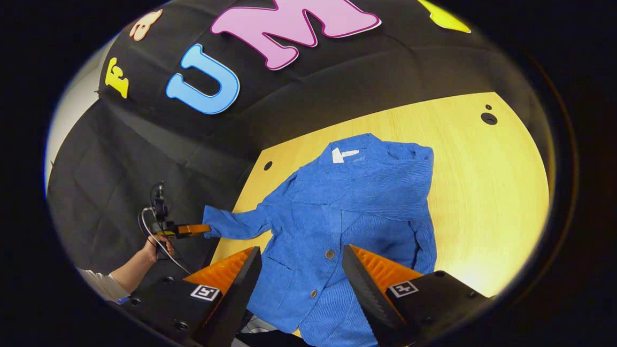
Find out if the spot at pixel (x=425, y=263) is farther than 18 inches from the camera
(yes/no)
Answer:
no
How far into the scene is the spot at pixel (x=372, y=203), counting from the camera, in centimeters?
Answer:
roughly 33.4 centimeters
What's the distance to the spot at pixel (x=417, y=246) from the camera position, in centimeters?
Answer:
roughly 22.5 centimeters
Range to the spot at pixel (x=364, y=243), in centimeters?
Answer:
roughly 29.4 centimeters
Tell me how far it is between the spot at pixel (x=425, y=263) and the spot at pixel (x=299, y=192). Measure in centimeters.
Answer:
roughly 39.8 centimeters
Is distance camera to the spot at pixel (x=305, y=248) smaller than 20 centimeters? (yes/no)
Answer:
no
